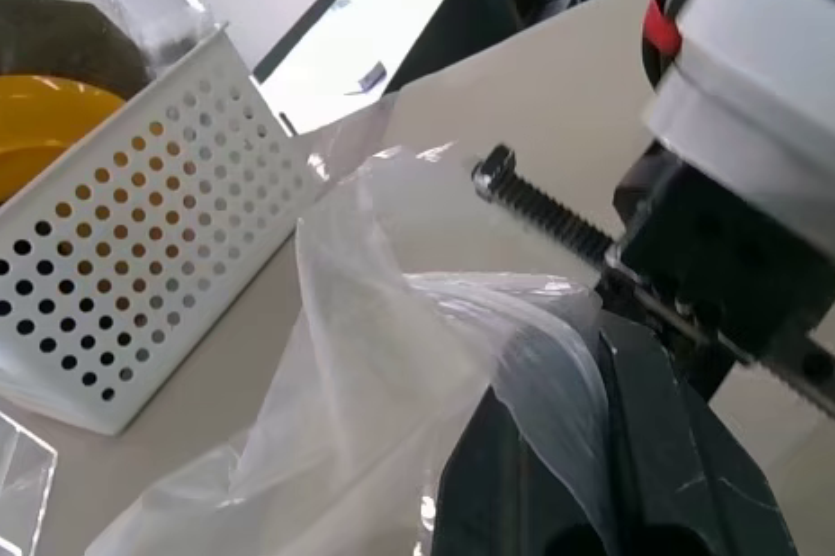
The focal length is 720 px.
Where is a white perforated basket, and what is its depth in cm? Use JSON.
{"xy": [94, 279], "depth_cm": 43.1}
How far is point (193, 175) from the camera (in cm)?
47.5
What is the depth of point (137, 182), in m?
0.449
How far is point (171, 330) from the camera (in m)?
0.465
